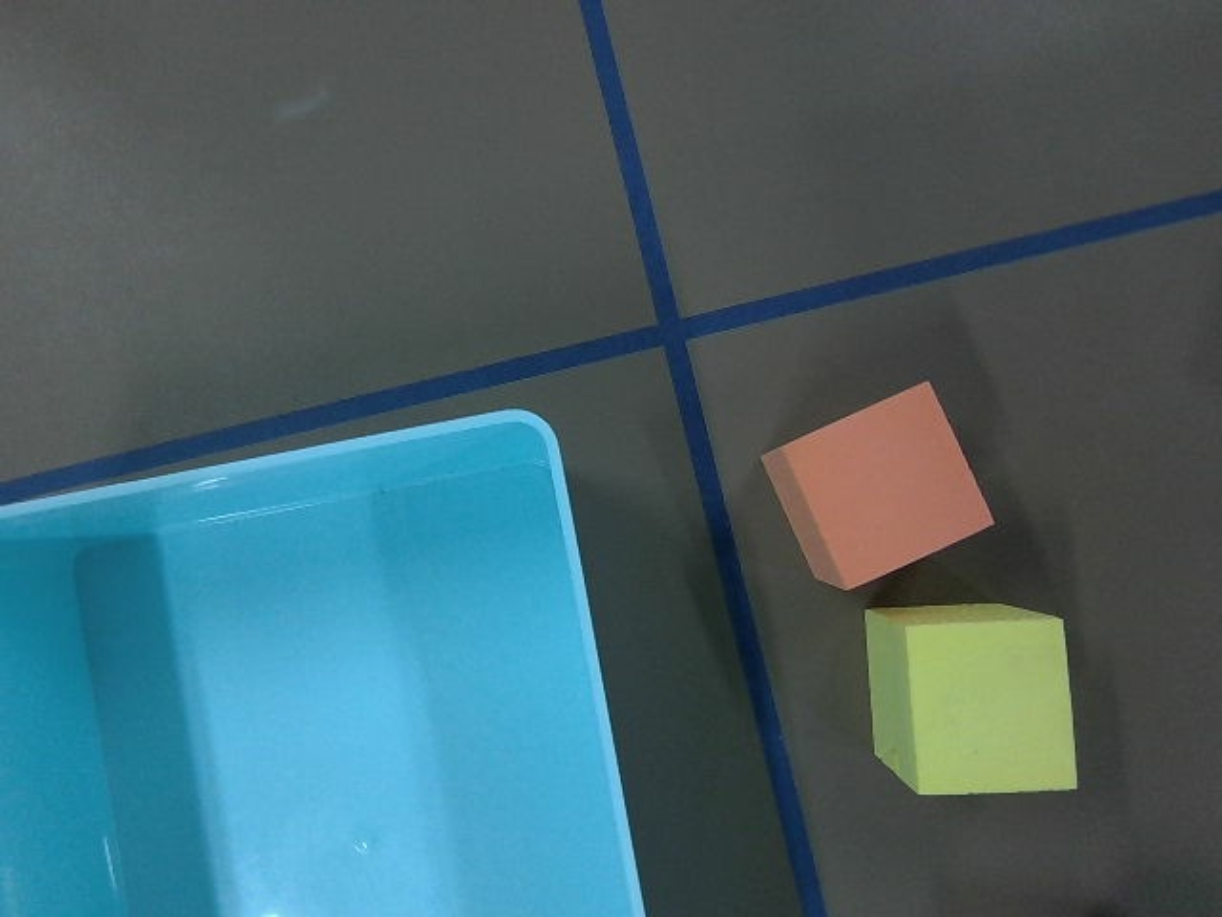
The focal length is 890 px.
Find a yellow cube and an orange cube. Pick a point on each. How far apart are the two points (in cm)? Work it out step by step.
Yellow cube: pixel (969, 679), depth ≈ 33.9 cm
Orange cube: pixel (875, 488), depth ≈ 34.2 cm
Difference across the image ≈ 8.1 cm
Depth difference = 34.2 − 33.9 = 0.3 cm
Straight-line distance = √(difference across the image² + depth difference²) = √(8.1² + 0.3²) = 8.1 cm
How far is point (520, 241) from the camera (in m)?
0.408
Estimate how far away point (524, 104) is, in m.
0.411
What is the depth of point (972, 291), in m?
0.403
